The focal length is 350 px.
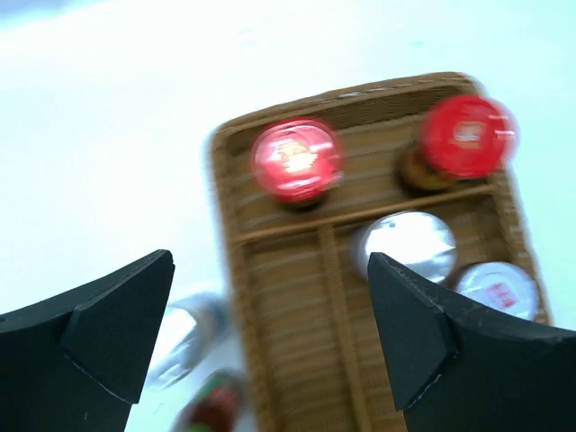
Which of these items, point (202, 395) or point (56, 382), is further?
point (202, 395)

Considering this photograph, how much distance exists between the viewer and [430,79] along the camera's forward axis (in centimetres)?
36.4

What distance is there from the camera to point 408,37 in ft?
1.415

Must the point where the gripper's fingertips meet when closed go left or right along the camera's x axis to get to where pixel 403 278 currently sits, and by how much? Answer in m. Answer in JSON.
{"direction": "right", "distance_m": 0.043}

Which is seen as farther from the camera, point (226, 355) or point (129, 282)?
point (226, 355)

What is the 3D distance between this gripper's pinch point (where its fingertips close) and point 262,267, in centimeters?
26.1

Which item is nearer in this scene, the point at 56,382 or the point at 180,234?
the point at 56,382

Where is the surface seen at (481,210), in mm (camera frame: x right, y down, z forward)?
(222, -10, 389)

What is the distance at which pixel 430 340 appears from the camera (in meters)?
0.086

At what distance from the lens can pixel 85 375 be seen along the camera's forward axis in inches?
3.40

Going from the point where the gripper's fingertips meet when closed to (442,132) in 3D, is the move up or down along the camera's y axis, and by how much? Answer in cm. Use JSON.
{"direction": "up", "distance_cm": 8.5}

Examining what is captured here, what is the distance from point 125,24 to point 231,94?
6.81 inches

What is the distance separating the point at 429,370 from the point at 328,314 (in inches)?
12.53

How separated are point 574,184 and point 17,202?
2.197ft

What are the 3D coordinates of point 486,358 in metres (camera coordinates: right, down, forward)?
(0.037, 0.025, 0.062)

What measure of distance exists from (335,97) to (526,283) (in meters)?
0.246

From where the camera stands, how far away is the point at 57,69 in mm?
455

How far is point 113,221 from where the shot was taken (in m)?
0.430

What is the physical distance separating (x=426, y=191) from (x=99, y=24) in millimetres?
461

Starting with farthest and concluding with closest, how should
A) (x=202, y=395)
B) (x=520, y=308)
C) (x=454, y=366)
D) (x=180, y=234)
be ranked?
(x=180, y=234) → (x=202, y=395) → (x=520, y=308) → (x=454, y=366)

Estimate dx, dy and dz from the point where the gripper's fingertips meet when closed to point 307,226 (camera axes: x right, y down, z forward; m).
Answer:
(0.031, -0.010, 0.205)

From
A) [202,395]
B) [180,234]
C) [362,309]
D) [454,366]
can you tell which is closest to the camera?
[454,366]

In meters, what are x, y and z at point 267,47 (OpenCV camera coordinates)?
(-0.017, -0.216, 0.441)

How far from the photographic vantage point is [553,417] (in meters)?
0.052

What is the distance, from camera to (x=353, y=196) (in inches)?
16.11

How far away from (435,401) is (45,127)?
20.59 inches

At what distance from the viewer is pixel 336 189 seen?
412 mm
